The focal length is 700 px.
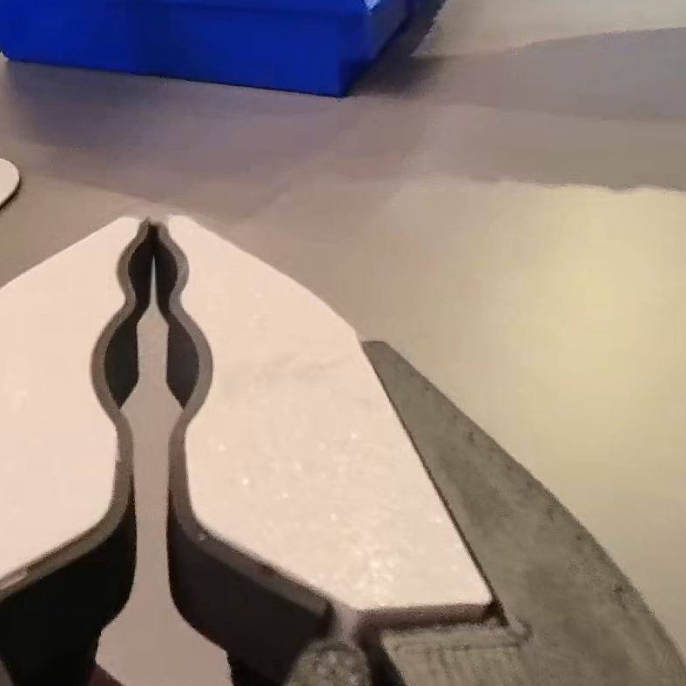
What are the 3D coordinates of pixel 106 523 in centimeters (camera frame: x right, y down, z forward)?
(-2.4, 1.8, 6.8)

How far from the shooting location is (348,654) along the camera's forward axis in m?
0.064

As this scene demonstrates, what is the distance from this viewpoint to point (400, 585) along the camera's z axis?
71 millimetres

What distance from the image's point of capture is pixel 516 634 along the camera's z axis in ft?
0.229

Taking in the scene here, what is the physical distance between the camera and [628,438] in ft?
0.814

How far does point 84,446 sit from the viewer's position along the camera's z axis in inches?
2.95

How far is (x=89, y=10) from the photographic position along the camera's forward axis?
398mm

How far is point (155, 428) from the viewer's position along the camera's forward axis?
24.2cm

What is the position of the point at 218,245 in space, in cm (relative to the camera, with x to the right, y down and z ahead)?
(-2.2, -1.6, 11.3)

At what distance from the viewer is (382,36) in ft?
1.244

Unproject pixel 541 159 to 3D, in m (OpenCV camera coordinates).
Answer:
(0.082, -0.085, 0.351)

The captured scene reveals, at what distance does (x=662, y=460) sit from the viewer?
0.244m
